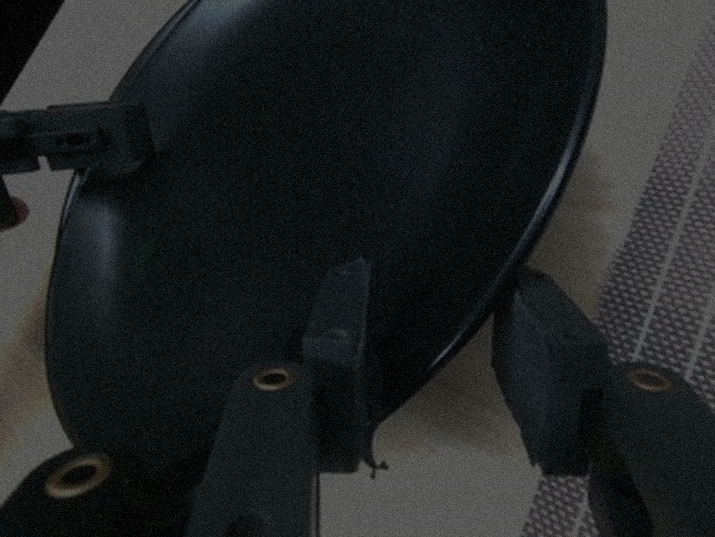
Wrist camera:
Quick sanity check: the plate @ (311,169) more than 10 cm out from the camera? yep
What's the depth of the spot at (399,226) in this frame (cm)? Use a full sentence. In this image, the depth of the spot at (399,226) is roughly 14 cm.
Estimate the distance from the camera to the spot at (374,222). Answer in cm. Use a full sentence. The depth of the spot at (374,222) is 15 cm.
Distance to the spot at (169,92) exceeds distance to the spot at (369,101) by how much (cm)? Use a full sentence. Taking the spot at (369,101) as the reference, the spot at (169,92) is farther away by 6 cm.
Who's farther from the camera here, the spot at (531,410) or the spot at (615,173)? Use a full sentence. Of the spot at (531,410) and the spot at (615,173), the one with the larger depth is the spot at (615,173).
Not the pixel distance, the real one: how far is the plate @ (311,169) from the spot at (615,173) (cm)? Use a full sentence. Measured in 3D, the distance from the plate @ (311,169) to the spot at (615,173) is 10 cm.
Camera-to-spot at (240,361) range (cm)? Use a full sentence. The distance between the lens and the spot at (240,361) is 17 cm.
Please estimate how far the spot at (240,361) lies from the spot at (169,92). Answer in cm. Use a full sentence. The Euclidean distance from the spot at (240,361) to the spot at (169,92) measures 14 cm.
